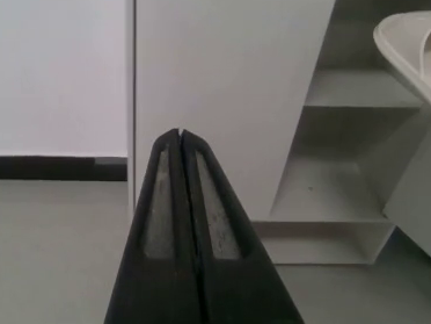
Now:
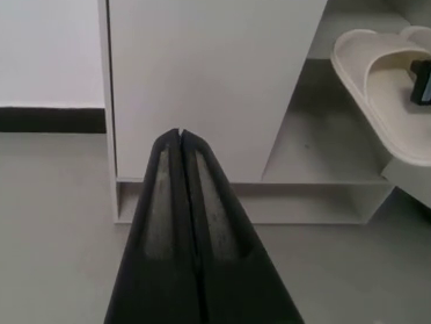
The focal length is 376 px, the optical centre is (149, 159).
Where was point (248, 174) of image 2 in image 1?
[257, 211]
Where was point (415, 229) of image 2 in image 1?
[420, 268]
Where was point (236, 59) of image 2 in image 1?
[246, 106]
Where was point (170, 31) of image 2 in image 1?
[190, 83]
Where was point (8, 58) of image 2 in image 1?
[36, 111]
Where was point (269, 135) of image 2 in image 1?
[277, 174]
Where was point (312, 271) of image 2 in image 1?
[324, 309]
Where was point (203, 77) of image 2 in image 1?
[217, 121]
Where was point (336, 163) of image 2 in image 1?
[339, 203]
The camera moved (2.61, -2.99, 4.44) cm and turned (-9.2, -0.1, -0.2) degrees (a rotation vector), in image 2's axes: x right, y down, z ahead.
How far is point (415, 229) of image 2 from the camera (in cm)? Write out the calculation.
Match in image 1: (420, 268)
Lens distortion: too large to triangulate
Depth ≈ 61.2 cm
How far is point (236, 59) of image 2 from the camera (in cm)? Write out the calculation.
Match in image 1: (246, 106)
Lens distortion: small
With the camera's turn undone = (246, 106) rotated by (9.2, 0.1, 0.2) degrees = (251, 43)
Disparity in y = 43 - 59 = -16 px
Pixels from centre = 43 - 159 = -116 px
Depth = (focal length × move down - pixels from centre × move ahead) / disparity = (376 × (-2.99) - (-116) × 4.44) / (-16) = (-1124.24 - (-515.04)) / (-16) = -609.2 / (-16) = 38.1 cm
